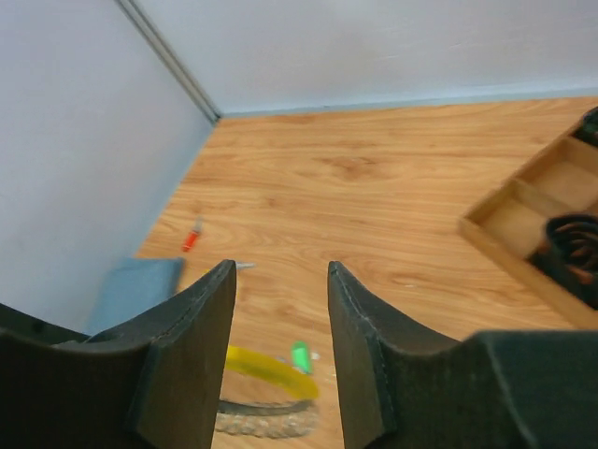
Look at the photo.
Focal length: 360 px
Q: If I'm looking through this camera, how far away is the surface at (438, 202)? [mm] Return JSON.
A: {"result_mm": 543}
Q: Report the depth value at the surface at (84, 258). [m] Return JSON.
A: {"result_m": 0.752}
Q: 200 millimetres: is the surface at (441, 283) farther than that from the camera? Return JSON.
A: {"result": true}
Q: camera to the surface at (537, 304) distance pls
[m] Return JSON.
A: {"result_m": 0.414}
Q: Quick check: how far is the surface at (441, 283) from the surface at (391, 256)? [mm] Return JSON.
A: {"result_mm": 80}
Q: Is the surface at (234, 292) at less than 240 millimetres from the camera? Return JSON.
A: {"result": true}
